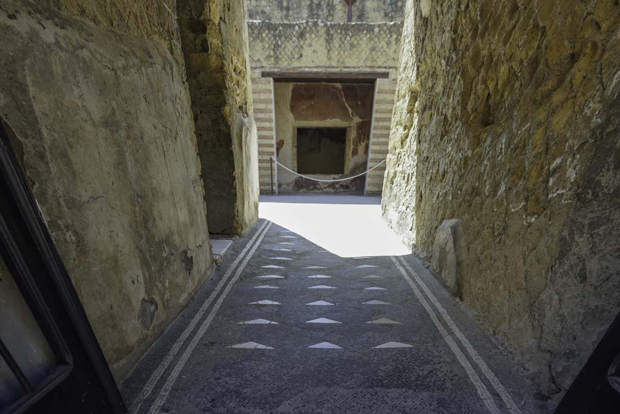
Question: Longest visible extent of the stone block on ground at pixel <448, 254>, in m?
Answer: Approximately 0.698 m

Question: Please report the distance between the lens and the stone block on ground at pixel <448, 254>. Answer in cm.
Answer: Approximately 384.6 cm

